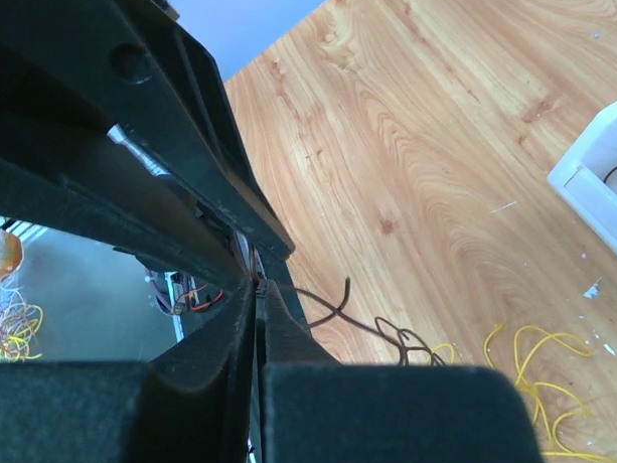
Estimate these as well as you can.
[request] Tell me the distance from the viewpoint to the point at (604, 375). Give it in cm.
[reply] The point at (604, 375) sits about 31.7 cm away.
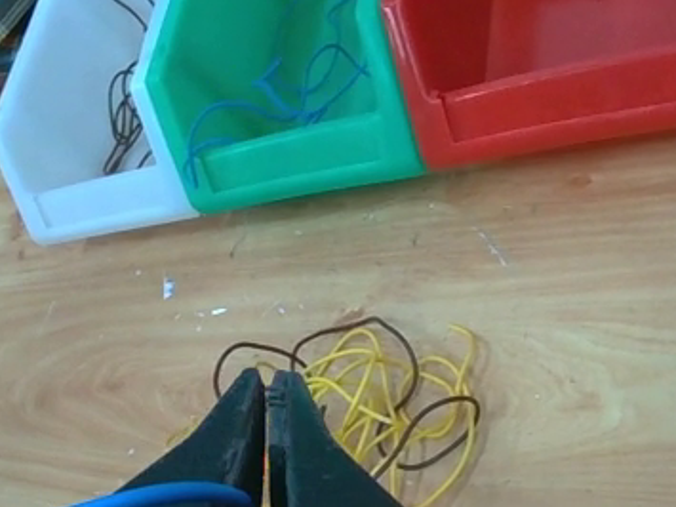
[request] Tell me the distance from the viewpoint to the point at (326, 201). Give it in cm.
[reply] The point at (326, 201) sits about 39.2 cm away.
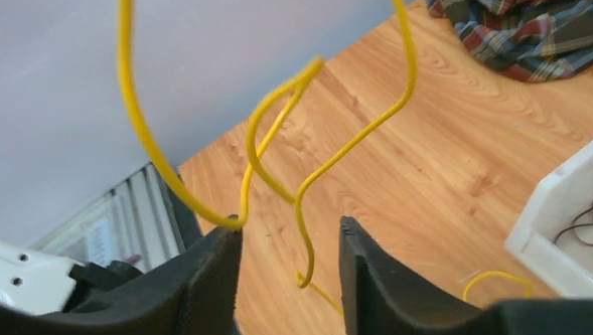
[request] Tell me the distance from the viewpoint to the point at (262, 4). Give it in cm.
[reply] The point at (262, 4) sits about 60.7 cm away.
